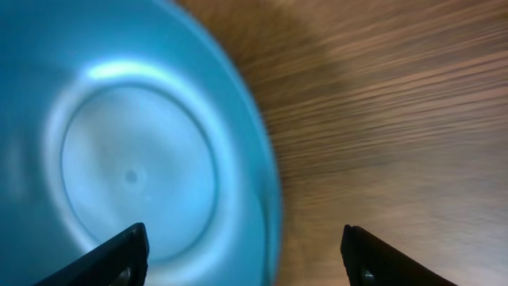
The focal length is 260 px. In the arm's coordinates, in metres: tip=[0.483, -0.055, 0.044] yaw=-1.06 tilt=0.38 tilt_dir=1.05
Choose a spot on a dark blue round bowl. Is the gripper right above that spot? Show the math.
Dark blue round bowl: at (136, 160)
Going straight down, the gripper lands at: (270, 194)
Offset right in the image ≈ -0.087 m
Offset up in the image ≈ 0.016 m
Image right, in the arm's axes = (cos(yaw), sin(yaw)) = (cos(-1.06), sin(-1.06)) = (0.489, -0.872)
Image up, in the arm's axes = (-sin(yaw), cos(yaw)) = (0.872, 0.489)
Move = offset right · image right + offset up · image up = -0.087 · (0.489, -0.872) + 0.016 · (0.872, 0.489) = (-0.029, 0.084) m
New position = tip + move = (0.483, -0.055) + (-0.029, 0.084) = (0.454, 0.029) m
Length of the move = √((-0.029)² + 0.084²) = 0.089 m
Lined up (within 0.02 m)? 0.089 ≥ 0.02, so no
